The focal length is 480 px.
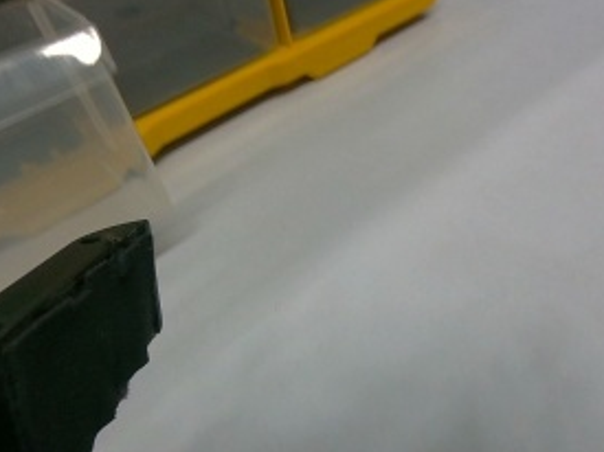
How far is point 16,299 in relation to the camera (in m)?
0.07

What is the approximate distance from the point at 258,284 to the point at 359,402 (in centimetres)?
6.7

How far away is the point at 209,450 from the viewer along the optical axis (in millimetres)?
155

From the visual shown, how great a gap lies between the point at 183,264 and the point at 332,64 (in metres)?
0.17

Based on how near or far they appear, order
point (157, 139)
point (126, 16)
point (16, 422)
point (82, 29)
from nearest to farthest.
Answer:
point (16, 422) < point (82, 29) < point (126, 16) < point (157, 139)

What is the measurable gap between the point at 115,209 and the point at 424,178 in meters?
0.14

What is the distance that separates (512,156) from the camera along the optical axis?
22.5cm

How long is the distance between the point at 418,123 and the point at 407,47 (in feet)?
0.31

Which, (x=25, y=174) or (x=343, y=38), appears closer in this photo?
(x=25, y=174)

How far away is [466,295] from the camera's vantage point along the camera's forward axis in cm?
17.6

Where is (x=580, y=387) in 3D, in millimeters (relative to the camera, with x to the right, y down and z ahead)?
(89, 51, 143)

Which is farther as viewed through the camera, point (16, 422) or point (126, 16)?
point (126, 16)

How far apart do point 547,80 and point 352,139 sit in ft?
0.40

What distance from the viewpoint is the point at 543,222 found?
19.3 centimetres

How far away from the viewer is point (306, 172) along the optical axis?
247 mm

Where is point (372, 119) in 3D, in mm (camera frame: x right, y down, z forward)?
(41, -61, 270)

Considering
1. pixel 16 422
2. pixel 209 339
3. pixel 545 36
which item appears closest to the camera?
pixel 16 422

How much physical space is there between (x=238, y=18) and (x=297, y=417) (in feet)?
0.71

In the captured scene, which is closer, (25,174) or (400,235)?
(25,174)

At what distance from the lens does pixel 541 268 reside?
17.7cm

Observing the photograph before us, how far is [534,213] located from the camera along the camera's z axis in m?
0.20

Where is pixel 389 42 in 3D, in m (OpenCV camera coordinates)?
(0.063, -0.130, 0.334)

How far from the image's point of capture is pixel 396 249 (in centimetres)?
19.9
